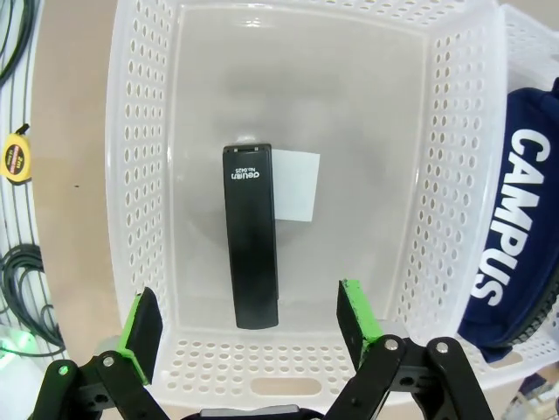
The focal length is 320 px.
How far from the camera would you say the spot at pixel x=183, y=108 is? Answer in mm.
roughly 202 millimetres
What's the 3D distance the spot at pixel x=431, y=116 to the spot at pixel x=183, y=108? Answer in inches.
roughly 7.0 inches
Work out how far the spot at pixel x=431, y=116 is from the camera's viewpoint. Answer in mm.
roughly 205 millimetres
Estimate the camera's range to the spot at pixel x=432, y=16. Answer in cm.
roughly 16.9 centimetres
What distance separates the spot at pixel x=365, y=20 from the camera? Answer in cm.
roughly 19.0 centimetres
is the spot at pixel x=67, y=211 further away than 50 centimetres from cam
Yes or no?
no
